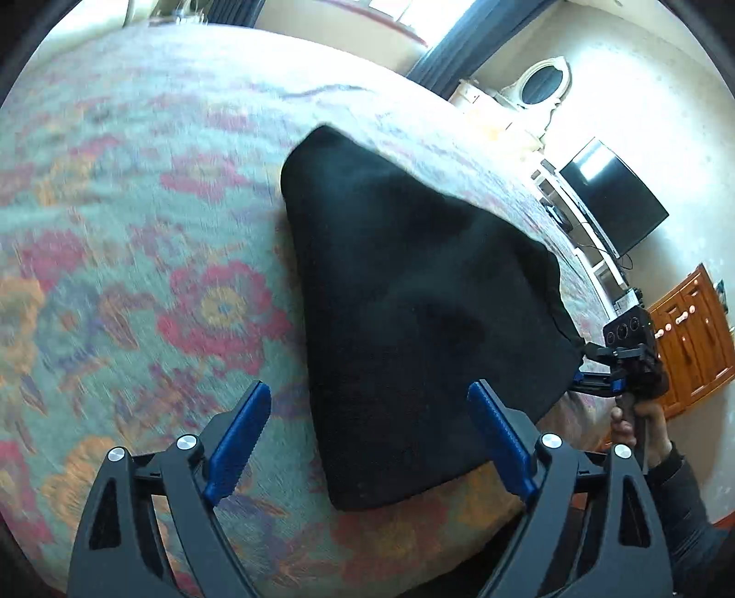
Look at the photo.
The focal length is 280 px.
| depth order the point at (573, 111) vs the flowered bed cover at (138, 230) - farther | The point at (573, 111) |
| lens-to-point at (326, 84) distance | 514 mm |
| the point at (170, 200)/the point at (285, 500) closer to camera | The point at (285, 500) |
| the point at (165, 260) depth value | 153 mm |
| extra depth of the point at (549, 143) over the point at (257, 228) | 1684 mm |
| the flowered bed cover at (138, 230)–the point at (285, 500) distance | 202 mm |
